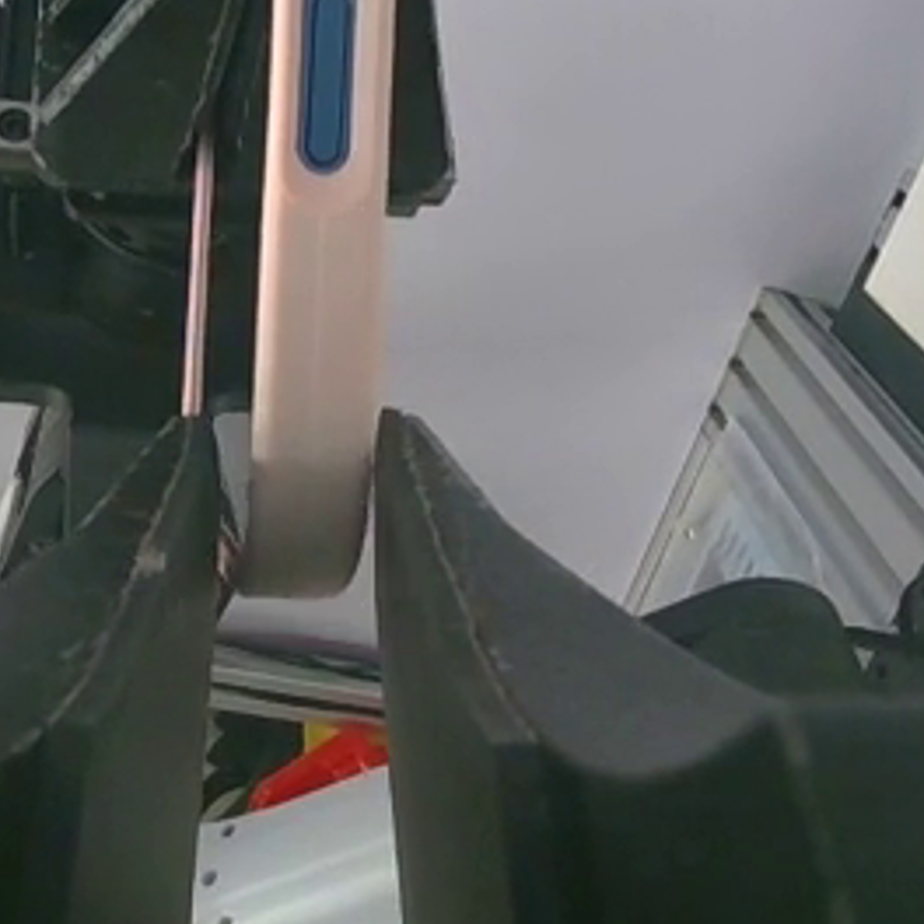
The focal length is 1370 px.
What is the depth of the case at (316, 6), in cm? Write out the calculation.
Actual size ≈ 1.1 cm
Edges: (274, 4), (392, 11)
Size in the image = √((392 − 274)² + (11 − 4)²) = 118 px
Distance = focal length × actual size ÷ size in the image = 1370 × 1.1 ÷ 118 = 12.8 cm
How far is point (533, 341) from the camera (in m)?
0.731
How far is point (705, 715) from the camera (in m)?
0.070
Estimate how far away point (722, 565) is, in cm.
69.8
